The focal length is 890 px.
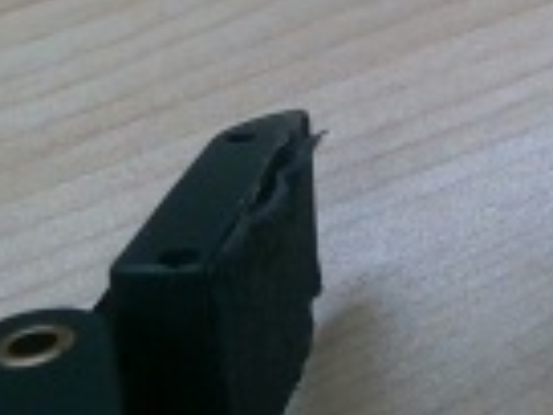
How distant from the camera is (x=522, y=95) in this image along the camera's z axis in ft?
0.405

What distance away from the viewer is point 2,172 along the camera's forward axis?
0.138 metres

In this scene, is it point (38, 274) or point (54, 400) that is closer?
point (54, 400)

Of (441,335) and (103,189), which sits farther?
(103,189)

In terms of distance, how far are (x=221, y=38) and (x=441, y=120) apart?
38 mm

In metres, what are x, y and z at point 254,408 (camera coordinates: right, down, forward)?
(-0.001, 0.017, 0.078)

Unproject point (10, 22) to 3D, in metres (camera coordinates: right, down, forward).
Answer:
(-0.042, -0.030, 0.152)

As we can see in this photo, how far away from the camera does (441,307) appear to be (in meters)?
0.113

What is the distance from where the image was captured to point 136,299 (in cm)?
7.1

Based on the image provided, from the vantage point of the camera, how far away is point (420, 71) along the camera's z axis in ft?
0.425

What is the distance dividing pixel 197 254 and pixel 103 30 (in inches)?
3.32

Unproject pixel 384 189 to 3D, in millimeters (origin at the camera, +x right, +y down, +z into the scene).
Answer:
(15, -3, 122)

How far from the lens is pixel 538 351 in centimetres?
10.7

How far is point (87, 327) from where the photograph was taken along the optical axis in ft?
0.226

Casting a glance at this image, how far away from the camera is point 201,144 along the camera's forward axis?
0.132 m

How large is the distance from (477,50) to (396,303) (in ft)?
0.134

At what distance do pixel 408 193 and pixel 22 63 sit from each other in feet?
0.216

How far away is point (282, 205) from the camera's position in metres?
0.083

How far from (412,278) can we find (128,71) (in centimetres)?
5.7

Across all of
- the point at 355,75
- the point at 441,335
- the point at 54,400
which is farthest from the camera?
the point at 355,75

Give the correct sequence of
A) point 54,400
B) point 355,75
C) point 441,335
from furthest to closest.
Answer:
point 355,75 → point 441,335 → point 54,400

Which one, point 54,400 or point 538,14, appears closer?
point 54,400
